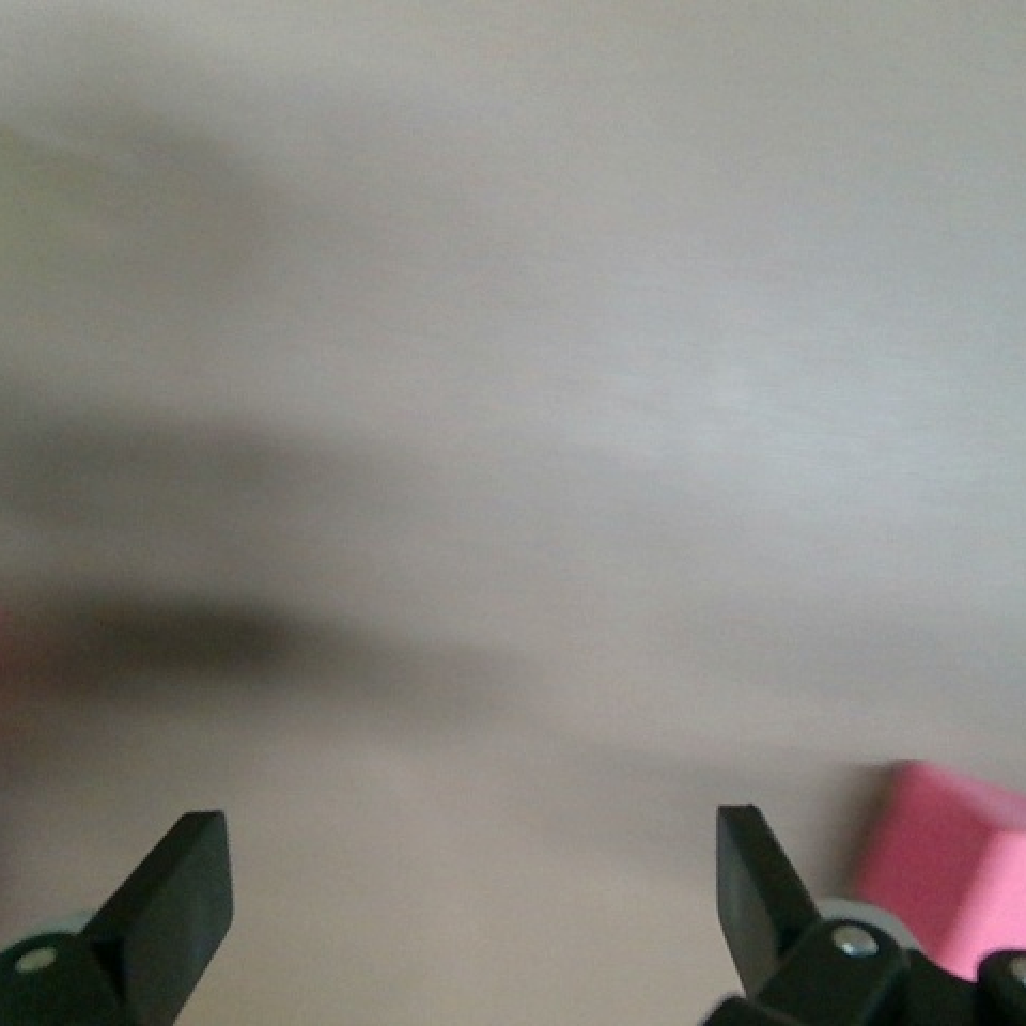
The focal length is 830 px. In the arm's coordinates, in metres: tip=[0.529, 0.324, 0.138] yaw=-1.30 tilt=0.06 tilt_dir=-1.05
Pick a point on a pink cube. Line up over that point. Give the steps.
Pink cube: pixel (980, 866)
Going straight down, the gripper lands at: (473, 640)
Offset right in the picture ≈ 0.169 m
Offset up in the picture ≈ -0.073 m
Picture right, in the arm's axes = (cos(yaw), sin(yaw)) = (cos(-1.30), sin(-1.30)) = (0.267, -0.964)
Picture up, in the arm's axes = (-sin(yaw), cos(yaw)) = (0.964, 0.267)
Move = offset right · picture right + offset up · picture up = 0.169 · (0.267, -0.964) + (-0.073) · (0.964, 0.267) = (-0.025, -0.182) m
Goal = tip + move = (0.529, 0.324) + (-0.025, -0.182) = (0.504, 0.142) m
Distance to move = √((-0.025)² + (-0.182)²) = 0.184 m
Lined up before the move (within 0.02 m)? 0.184 ≥ 0.02, so no
